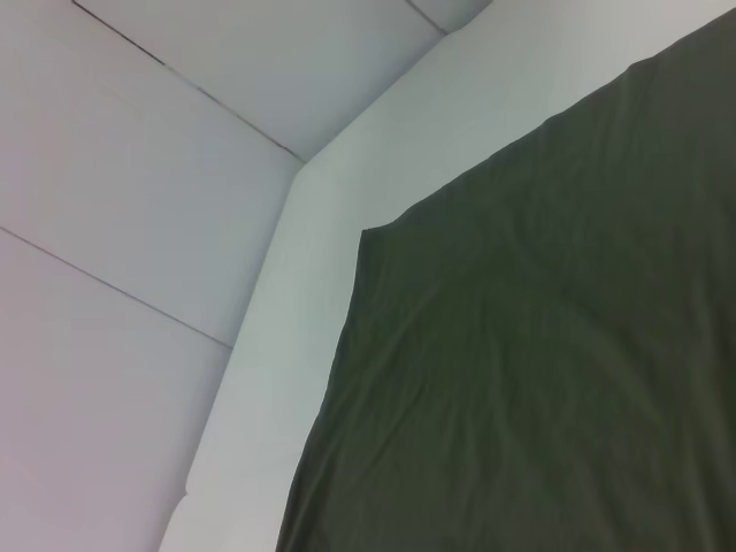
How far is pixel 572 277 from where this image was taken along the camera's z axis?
48.9cm

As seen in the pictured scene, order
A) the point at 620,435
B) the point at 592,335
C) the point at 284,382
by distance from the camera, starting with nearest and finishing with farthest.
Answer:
the point at 620,435, the point at 592,335, the point at 284,382

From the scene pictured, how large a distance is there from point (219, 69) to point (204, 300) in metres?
0.37

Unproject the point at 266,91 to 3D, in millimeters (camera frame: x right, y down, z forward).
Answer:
(-174, -299, 1118)

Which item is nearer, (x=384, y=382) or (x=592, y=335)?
(x=592, y=335)

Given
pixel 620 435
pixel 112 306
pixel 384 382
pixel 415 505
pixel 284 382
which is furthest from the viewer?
pixel 112 306

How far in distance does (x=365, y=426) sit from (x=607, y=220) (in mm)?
267

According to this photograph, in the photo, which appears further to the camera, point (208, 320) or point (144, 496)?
point (208, 320)

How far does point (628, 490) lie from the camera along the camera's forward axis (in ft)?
1.20

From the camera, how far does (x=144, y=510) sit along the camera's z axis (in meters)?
0.88

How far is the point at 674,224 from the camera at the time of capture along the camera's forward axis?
440mm

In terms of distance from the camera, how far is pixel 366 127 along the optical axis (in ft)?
3.46

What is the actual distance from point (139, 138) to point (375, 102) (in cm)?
36.0

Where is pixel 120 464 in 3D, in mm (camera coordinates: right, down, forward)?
(-320, 233, 883)

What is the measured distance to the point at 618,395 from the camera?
1.324ft

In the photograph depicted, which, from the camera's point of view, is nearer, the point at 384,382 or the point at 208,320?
the point at 384,382

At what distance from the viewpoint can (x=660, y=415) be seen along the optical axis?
1.225 ft

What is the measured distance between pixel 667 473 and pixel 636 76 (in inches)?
13.08

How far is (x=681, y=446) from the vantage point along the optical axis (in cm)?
35.4

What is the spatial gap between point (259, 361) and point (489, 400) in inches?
18.88

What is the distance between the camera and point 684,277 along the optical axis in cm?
41.0

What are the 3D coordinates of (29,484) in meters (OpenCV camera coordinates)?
(-0.402, 0.240, 0.817)

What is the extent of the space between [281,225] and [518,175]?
595mm
